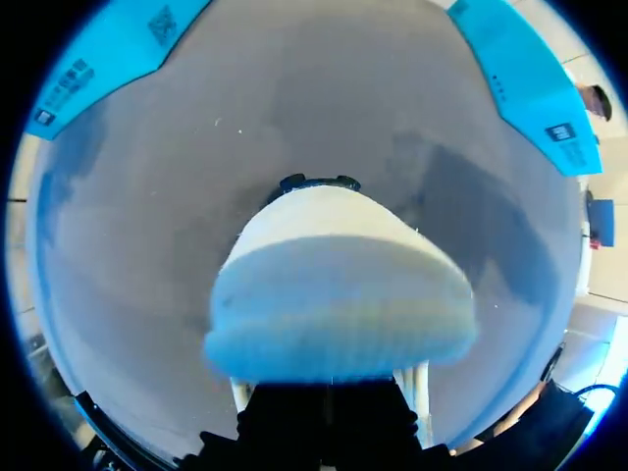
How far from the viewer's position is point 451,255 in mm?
154

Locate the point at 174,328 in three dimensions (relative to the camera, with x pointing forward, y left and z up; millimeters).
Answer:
(120, 123, -69)

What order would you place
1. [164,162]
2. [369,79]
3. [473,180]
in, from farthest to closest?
[473,180]
[369,79]
[164,162]

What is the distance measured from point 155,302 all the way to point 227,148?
13.2 cm

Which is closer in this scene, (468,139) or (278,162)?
(278,162)

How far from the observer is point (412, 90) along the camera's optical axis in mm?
141

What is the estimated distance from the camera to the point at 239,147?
0.122 metres

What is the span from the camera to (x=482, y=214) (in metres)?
0.159

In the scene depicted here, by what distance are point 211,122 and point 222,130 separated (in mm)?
14

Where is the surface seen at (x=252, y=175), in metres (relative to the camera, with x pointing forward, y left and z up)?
(0.125, 0.050, 0.044)

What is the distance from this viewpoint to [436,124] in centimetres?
14.6

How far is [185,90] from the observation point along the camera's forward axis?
10.9cm

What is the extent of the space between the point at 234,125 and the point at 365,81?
11.2 cm

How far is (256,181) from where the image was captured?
126mm

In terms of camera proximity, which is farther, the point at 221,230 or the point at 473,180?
the point at 473,180

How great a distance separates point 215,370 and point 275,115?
0.205 metres

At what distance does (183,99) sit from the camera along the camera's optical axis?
109 millimetres

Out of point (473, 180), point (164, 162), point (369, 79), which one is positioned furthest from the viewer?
point (473, 180)

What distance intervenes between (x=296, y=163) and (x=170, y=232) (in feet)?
0.341

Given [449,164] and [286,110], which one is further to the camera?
[449,164]

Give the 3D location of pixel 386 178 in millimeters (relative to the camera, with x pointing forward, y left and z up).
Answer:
(140, -42, 46)

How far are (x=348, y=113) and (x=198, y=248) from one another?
0.478ft

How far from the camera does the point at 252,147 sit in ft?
0.407
